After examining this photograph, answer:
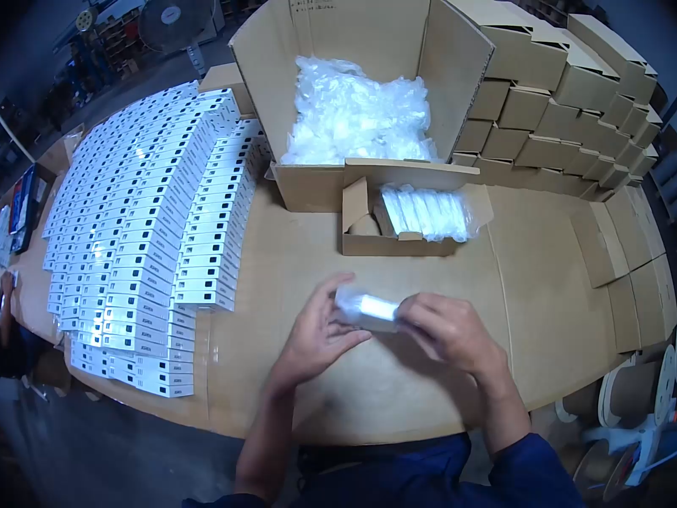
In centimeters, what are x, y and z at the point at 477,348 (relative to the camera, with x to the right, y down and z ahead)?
(15.6, 10.7, 25.0)

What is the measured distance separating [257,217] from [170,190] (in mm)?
202

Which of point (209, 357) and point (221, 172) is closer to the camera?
point (209, 357)

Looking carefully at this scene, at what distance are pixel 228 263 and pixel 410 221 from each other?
328 mm

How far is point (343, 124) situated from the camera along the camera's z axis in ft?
1.532

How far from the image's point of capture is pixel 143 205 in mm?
357

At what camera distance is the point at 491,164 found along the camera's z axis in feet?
1.597

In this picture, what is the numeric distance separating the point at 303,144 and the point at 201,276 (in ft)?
1.004

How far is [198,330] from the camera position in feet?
1.472

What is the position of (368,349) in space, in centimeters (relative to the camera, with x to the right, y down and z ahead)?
(5.2, 16.8, 43.9)

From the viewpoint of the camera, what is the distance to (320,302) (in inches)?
12.76

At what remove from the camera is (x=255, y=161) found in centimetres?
53.8

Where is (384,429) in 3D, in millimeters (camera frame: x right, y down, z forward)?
(79, 308, 378)

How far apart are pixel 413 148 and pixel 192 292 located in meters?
0.474

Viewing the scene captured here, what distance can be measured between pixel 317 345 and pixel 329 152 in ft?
1.130

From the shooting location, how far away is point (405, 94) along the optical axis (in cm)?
45.1

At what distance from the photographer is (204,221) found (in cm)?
44.0

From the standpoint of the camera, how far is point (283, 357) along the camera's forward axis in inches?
12.36

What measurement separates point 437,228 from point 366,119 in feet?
0.878
